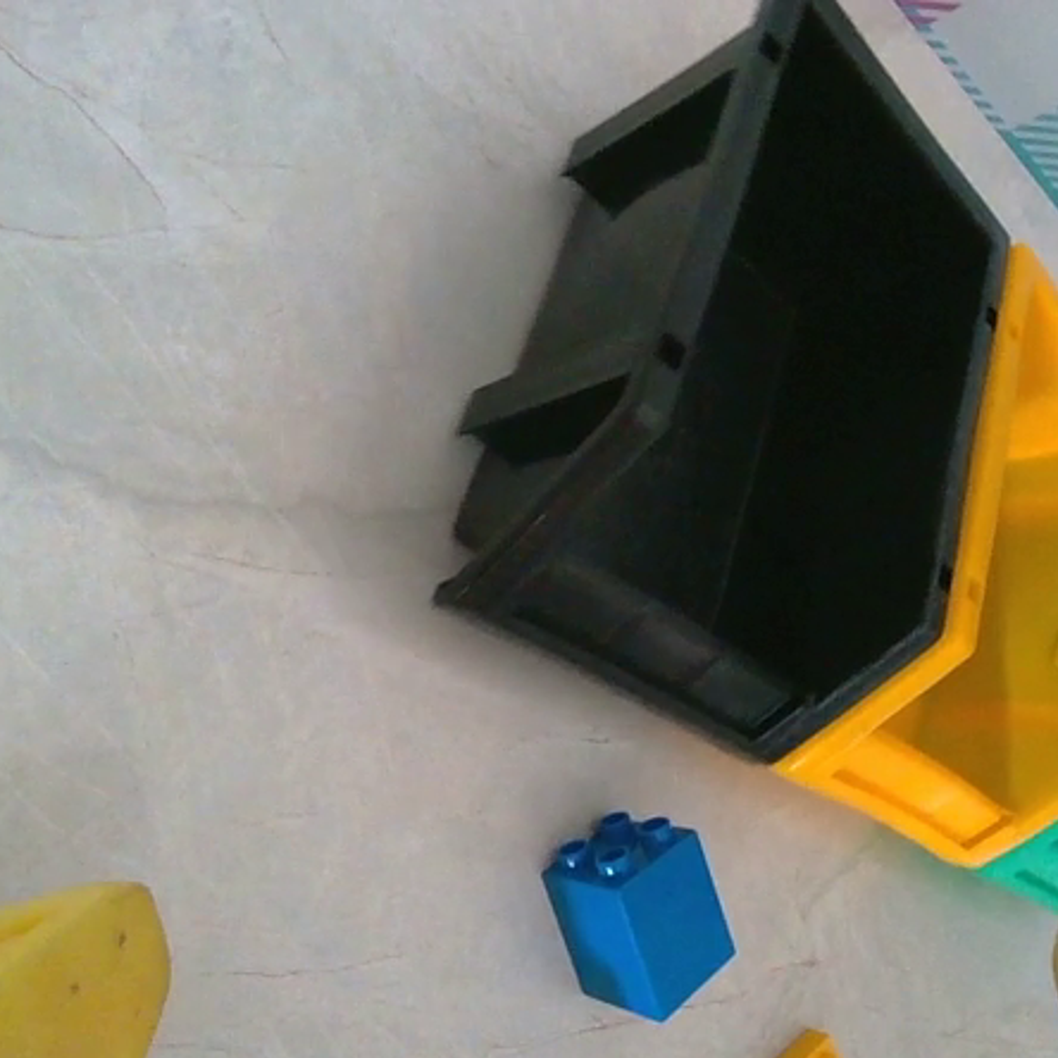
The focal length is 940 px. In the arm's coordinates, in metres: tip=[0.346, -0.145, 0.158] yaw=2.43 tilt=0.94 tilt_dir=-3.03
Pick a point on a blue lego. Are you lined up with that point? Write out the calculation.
Blue lego: at (632, 892)
Where the gripper would land if it went straight down: (153, 836)
Offset right in the picture ≈ 0.104 m
Offset up in the picture ≈ -0.018 m
Picture right, in the arm's axes = (cos(yaw), sin(yaw)) = (cos(2.43), sin(2.43)) = (-0.757, 0.653)
Picture up, in the arm's axes = (-sin(yaw), cos(yaw)) = (-0.653, -0.757)
Move = offset right * picture right + offset up * picture up = 0.104 * (-0.757, 0.653) + (-0.018) * (-0.653, -0.757) = (-0.067, 0.082) m
New position = tip + move = (0.346, -0.145) + (-0.067, 0.082) = (0.279, -0.063) m
Length of the move = sqrt((-0.067)^2 + 0.082^2) = 0.106 m
Lined up (within 0.02 m)? 0.106 >= 0.02, so no
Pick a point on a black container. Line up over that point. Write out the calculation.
Black container: at (713, 506)
Where the gripper would land if it went straight down: (153, 836)
Offset right in the picture ≈ 0.163 m
Offset up in the picture ≈ 0.094 m
Picture right, in the arm's axes = (cos(yaw), sin(yaw)) = (cos(2.43), sin(2.43)) = (-0.757, 0.653)
Picture up, in the arm's axes = (-sin(yaw), cos(yaw)) = (-0.653, -0.757)
Move = offset right * picture right + offset up * picture up = 0.163 * (-0.757, 0.653) + 0.094 * (-0.653, -0.757) = (-0.185, 0.035) m
New position = tip + move = (0.346, -0.145) + (-0.185, 0.035) = (0.161, -0.110) m
Length of the move = sqrt((-0.185)^2 + 0.035^2) = 0.188 m
Lined up to begin with (within 0.02 m)? 0.188 >= 0.02, so no
